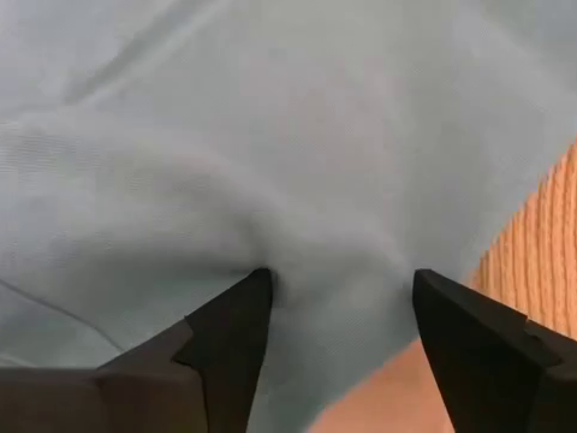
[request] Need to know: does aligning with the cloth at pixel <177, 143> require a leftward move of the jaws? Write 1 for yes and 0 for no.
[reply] 1
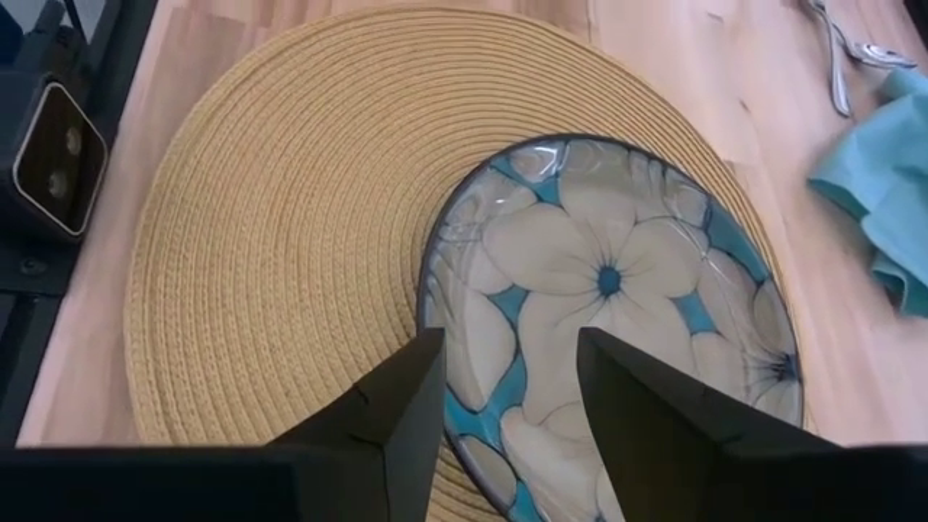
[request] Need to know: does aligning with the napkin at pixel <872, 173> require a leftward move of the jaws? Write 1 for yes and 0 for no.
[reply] 0
